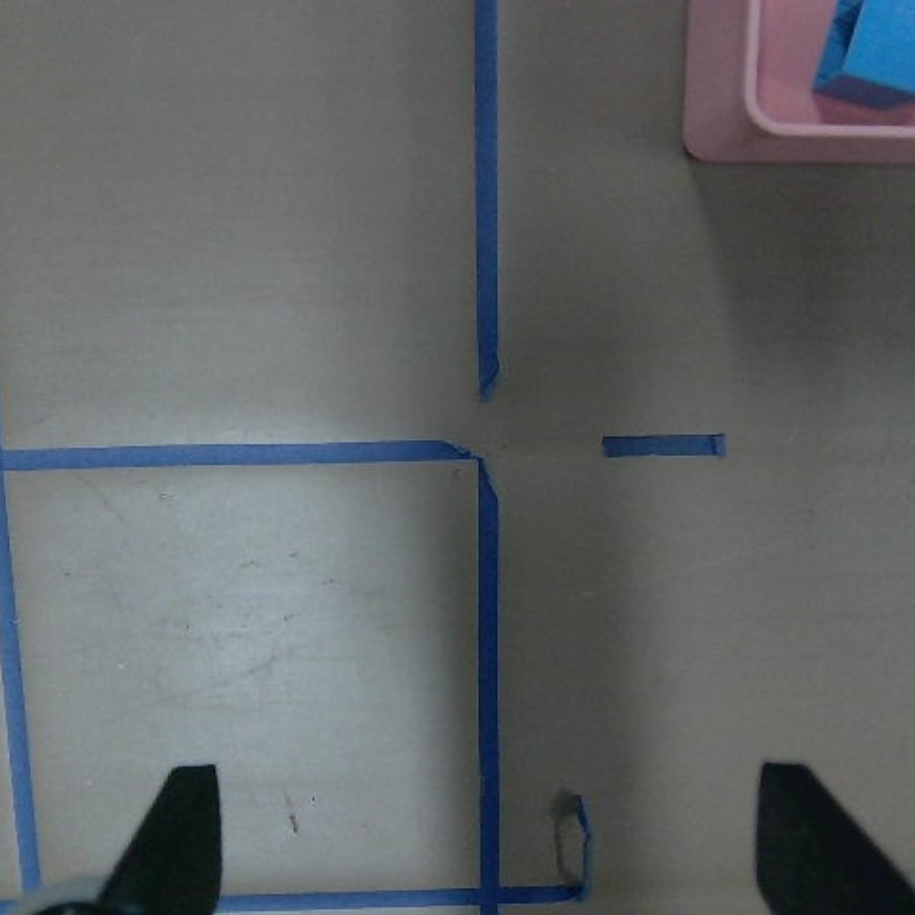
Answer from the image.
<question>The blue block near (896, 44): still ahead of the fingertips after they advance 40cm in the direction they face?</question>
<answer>no</answer>
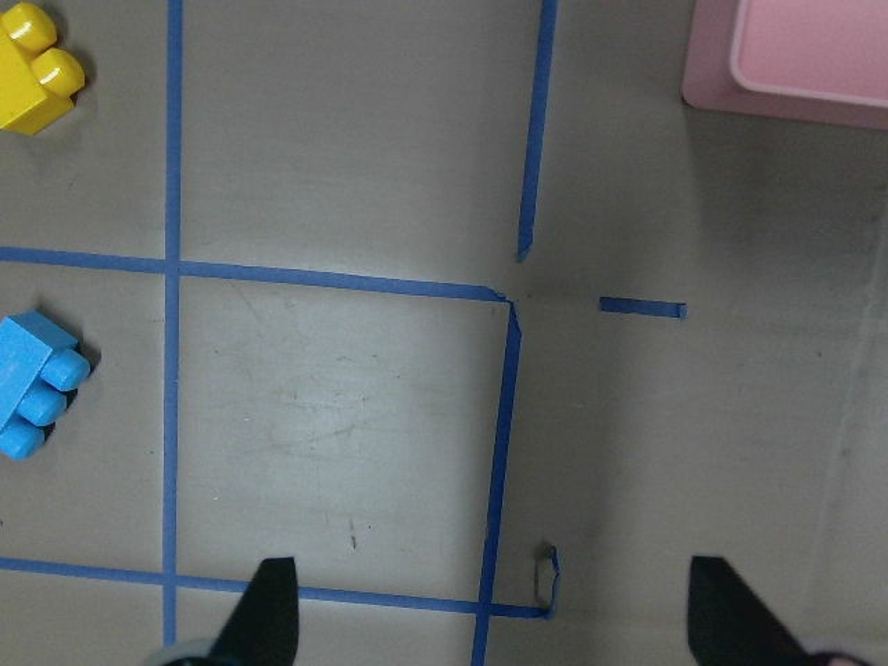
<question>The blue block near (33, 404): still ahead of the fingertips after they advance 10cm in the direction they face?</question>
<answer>yes</answer>
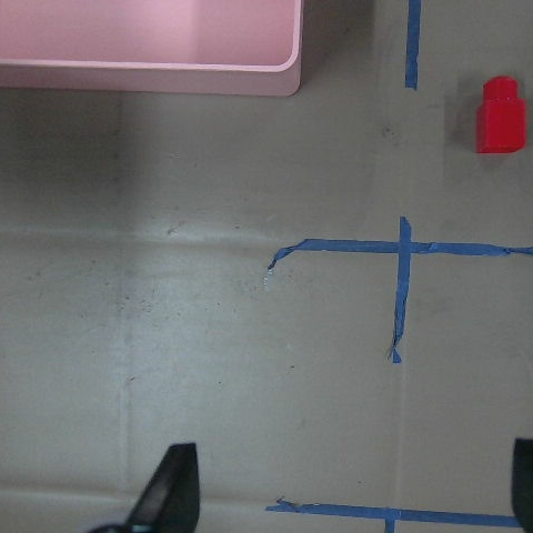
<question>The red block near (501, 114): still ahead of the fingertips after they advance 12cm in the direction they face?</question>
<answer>yes</answer>
